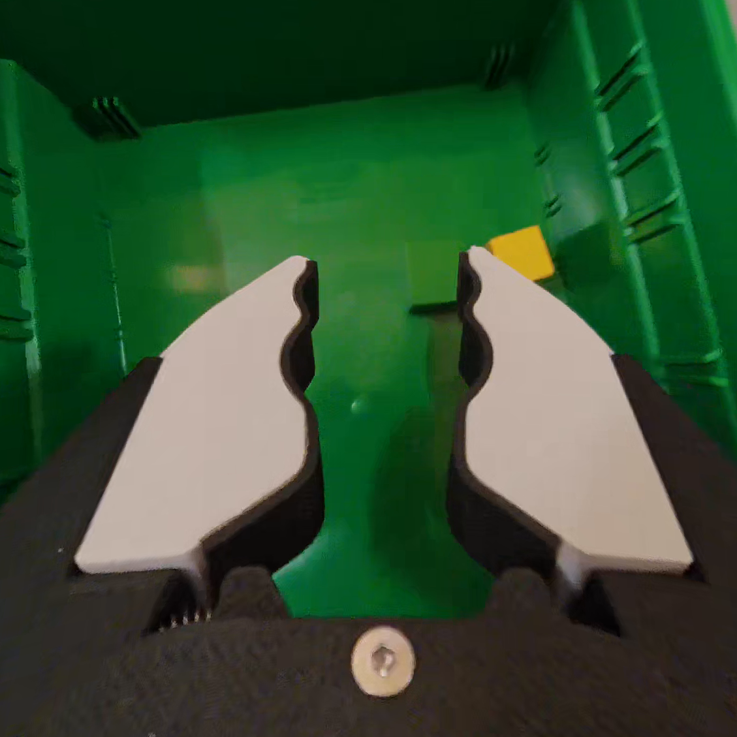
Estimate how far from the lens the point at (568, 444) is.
about 0.08 m
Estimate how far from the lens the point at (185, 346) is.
about 0.10 m
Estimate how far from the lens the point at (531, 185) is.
about 0.21 m
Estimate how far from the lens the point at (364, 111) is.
about 0.22 m
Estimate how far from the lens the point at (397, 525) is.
about 0.22 m
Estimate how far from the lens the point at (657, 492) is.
about 0.07 m
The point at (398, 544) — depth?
about 0.22 m
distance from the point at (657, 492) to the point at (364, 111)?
about 0.20 m
